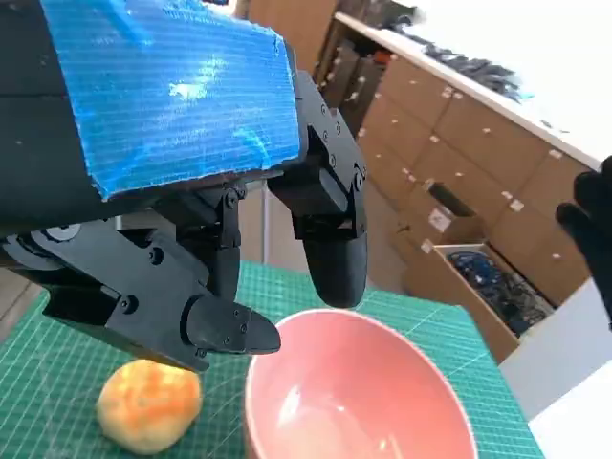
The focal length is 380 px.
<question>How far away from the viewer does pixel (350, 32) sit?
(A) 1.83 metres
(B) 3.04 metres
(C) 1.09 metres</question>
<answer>(B) 3.04 metres</answer>
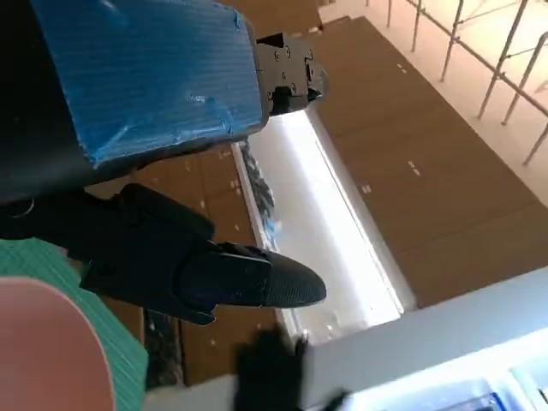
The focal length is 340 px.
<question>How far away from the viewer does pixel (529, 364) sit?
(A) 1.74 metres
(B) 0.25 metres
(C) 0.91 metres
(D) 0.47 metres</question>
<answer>(C) 0.91 metres</answer>
